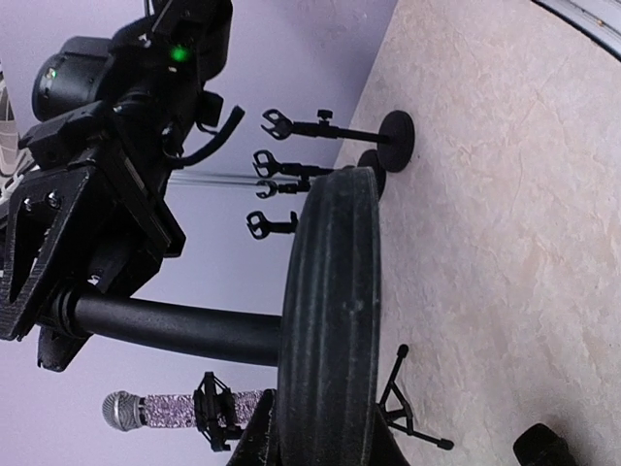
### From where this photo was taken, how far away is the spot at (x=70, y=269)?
~0.116 m

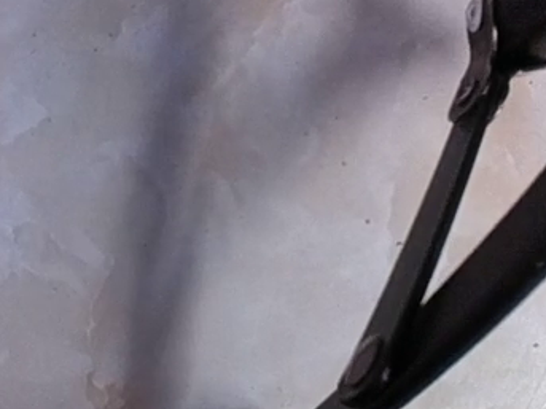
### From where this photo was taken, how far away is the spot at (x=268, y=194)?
~0.098 m

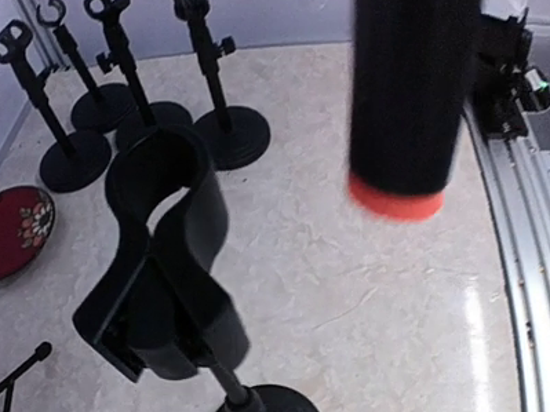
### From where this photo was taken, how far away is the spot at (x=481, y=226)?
~0.525 m

